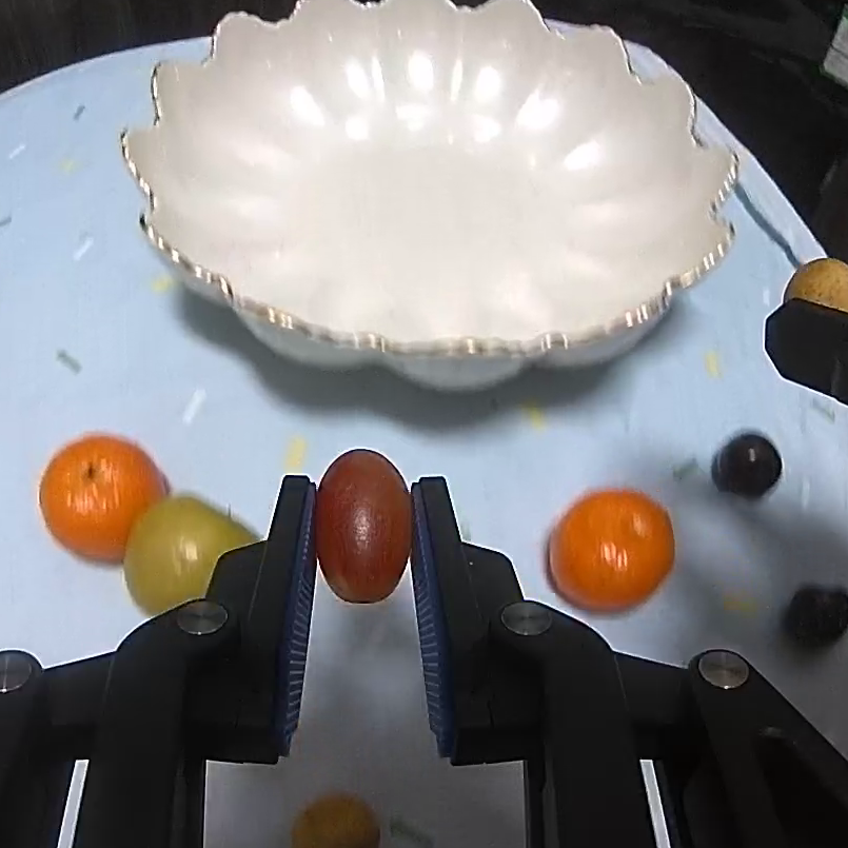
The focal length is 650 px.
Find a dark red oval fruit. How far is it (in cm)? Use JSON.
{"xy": [362, 528], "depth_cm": 11.0}
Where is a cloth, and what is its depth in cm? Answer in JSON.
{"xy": [2, 354], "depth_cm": 27.1}
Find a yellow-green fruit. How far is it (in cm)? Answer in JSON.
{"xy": [181, 549], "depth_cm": 17.9}
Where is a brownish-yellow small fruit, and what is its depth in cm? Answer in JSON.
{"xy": [336, 835], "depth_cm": 14.5}
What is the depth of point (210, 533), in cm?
18.4
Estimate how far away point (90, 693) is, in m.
0.065
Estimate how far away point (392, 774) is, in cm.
17.3
